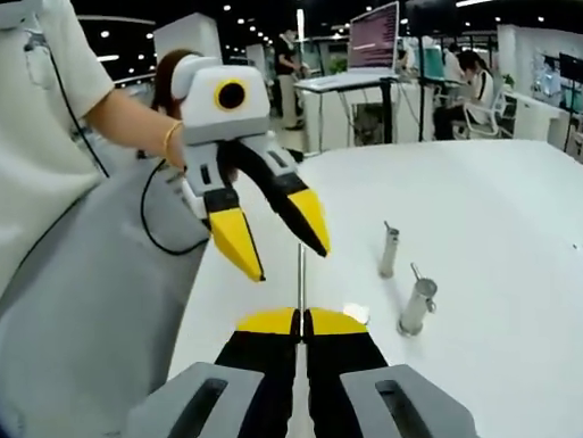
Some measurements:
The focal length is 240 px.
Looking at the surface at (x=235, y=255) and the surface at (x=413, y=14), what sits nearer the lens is the surface at (x=235, y=255).
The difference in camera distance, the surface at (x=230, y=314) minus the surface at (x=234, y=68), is eight centimetres.
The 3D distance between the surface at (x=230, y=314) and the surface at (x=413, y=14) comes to two hundred thirteen centimetres.
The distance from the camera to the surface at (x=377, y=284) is twenty-four centimetres.
